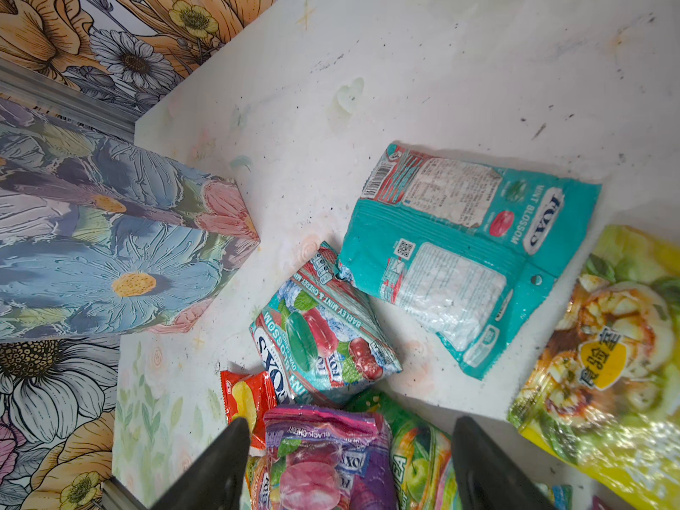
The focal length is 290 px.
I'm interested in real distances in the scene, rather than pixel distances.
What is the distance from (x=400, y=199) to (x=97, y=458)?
2.505 feet

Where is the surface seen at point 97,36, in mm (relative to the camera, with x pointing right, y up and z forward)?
(-368, 309, 465)

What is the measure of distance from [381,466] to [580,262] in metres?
0.186

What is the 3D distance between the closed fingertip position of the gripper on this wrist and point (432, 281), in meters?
0.115

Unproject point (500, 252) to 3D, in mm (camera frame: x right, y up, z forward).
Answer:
(100, 1, 172)

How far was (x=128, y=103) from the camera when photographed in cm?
61.2

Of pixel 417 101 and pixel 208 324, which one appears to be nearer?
pixel 417 101

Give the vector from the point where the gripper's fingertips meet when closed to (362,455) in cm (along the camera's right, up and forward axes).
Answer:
(1.2, -8.3, 11.1)

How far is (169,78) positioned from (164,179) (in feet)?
1.156

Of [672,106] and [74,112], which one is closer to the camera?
[672,106]

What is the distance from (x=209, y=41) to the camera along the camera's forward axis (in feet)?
1.545

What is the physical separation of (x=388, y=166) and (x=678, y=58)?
174 mm

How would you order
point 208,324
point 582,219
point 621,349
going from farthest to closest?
point 208,324, point 582,219, point 621,349

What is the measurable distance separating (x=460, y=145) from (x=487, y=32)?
0.081 meters

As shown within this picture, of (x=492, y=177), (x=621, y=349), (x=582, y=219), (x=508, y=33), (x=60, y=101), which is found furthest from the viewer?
(x=60, y=101)

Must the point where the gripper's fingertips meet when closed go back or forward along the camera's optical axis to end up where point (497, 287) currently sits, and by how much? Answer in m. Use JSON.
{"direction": "forward", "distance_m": 0.077}

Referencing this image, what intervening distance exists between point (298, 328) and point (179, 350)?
30.2 centimetres

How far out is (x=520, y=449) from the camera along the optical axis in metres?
0.180

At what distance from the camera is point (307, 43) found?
0.348m

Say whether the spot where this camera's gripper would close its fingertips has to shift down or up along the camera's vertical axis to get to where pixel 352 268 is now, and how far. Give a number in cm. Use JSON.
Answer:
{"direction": "up", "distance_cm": 4.4}

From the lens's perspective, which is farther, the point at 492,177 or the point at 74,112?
the point at 74,112

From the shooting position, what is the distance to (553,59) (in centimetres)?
19.3

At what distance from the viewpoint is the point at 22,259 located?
9.11 inches

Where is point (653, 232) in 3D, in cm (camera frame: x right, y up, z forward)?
(17.9, 1.2, 15.5)

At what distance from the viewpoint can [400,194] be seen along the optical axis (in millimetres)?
218

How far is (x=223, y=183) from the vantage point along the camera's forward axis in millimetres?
383

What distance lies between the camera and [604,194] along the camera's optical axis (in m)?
0.169
